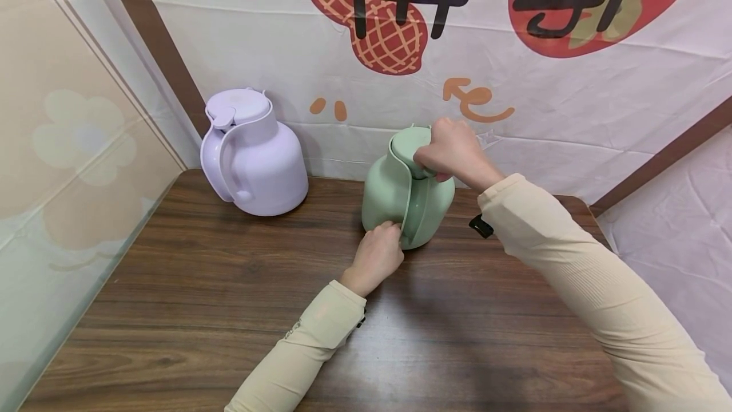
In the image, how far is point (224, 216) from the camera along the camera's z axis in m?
0.58

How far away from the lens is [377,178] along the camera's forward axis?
0.44 metres

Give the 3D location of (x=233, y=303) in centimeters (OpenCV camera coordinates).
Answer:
(-24.8, 18.7, 46.8)

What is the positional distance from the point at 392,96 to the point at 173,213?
0.52m

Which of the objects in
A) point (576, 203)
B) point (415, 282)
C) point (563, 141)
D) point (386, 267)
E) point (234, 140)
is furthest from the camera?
point (576, 203)

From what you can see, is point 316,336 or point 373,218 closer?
point 316,336

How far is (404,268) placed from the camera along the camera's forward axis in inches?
21.47

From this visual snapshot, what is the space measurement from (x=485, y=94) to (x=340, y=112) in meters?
0.27

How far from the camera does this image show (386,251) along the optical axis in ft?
1.17

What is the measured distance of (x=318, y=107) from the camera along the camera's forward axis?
51.0cm

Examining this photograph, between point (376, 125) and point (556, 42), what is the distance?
0.32 meters

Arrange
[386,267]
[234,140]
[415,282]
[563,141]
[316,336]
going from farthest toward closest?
[563,141]
[415,282]
[234,140]
[386,267]
[316,336]

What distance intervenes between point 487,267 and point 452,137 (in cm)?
37.9

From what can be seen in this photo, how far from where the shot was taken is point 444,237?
59.6 cm

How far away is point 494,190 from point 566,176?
1.819 feet

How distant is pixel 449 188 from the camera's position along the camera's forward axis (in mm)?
433

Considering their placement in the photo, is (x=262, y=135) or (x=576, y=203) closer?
(x=262, y=135)

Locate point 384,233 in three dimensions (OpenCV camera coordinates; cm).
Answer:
(0.7, 4.3, 37.5)

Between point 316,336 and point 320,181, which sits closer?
point 316,336

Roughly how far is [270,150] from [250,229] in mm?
211

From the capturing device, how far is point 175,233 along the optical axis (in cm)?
54.4

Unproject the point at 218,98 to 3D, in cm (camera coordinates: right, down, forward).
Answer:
(-24.0, -17.6, 41.0)

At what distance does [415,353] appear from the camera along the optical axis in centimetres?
44.7
